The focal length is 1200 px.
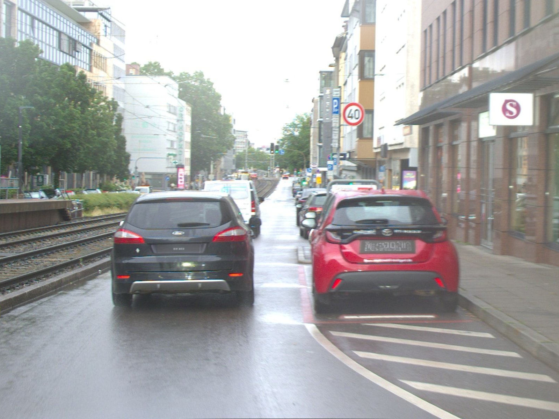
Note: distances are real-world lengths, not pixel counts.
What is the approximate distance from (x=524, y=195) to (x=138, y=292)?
517 inches

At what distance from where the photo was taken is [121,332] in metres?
14.0

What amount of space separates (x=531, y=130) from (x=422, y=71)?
76.9 feet

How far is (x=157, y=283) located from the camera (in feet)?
46.0

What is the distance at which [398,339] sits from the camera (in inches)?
547

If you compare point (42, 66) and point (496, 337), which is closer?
point (496, 337)

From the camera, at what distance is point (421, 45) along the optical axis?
4504cm

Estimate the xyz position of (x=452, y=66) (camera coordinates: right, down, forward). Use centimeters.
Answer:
(520, -428, 3601)

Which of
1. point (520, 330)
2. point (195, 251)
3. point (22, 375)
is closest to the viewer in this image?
point (22, 375)

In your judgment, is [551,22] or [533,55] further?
[533,55]

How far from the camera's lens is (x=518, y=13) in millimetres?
25023

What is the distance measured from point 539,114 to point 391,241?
8907 millimetres

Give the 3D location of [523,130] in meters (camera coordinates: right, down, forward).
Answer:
(4.47, -1.44, 21.97)

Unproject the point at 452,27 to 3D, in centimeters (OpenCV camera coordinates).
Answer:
(523, -546, 3609)

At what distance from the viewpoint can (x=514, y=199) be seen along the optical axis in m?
25.1

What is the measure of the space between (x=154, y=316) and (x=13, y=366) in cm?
371

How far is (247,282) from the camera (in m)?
14.1

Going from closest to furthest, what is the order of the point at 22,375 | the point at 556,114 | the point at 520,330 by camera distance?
the point at 22,375, the point at 520,330, the point at 556,114

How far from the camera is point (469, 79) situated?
32.2 m

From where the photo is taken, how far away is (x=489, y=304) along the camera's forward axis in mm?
13811

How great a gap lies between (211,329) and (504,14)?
1551 cm

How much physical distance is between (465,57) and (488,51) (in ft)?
16.2

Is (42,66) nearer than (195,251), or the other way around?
(195,251)
